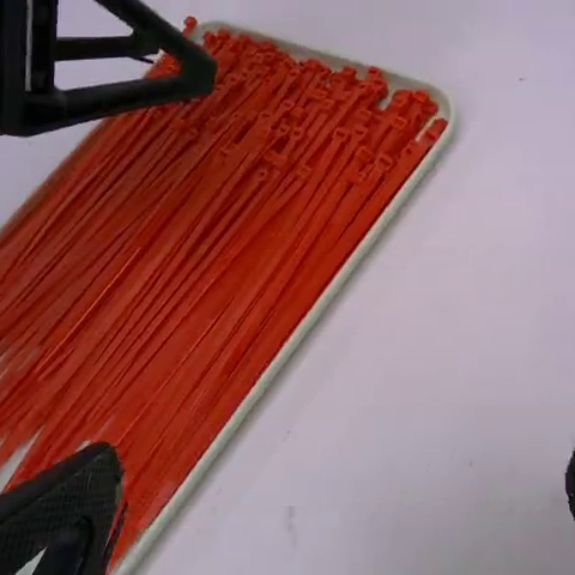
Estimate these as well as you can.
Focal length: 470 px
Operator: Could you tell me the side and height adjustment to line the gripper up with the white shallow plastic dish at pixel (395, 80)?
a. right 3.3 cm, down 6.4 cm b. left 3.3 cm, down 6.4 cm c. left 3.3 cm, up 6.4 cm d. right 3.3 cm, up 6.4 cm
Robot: d. right 3.3 cm, up 6.4 cm
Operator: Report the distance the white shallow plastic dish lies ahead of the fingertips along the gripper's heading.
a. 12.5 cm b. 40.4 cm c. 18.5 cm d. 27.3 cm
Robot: d. 27.3 cm
